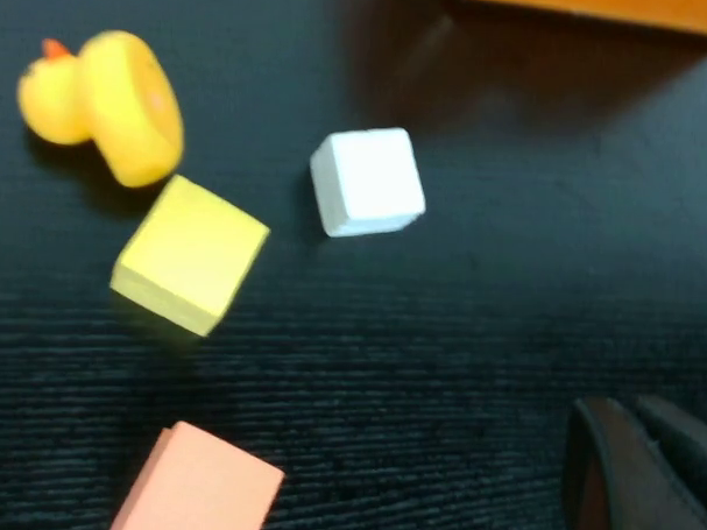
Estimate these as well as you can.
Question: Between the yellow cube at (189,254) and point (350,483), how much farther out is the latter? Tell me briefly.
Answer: Relative to the camera, point (350,483) is deeper than the yellow cube at (189,254) by 1.4 inches.

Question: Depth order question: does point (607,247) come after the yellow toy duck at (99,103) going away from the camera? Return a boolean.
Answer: True

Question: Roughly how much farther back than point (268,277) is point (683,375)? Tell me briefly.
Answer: The distance from the camera to point (683,375) exceeds that to point (268,277) by 2.5 inches.

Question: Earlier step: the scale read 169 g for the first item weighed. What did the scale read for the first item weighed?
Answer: The scale read 169 g.

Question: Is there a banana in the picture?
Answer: No, there is no banana in view.

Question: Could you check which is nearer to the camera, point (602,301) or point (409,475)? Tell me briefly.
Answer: Comparing how far point (602,301) and point (409,475) are from the camera, the nearer is point (409,475).

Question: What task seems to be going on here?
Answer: The robot seems to be getting ready to pick up or sort small objects on a dark surface.

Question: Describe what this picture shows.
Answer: A yellow toy duck and yellow, white and salmon-pink blocks sit on a dark surface, with an orange object at the top edge and part of a dark gripper at the lower right.

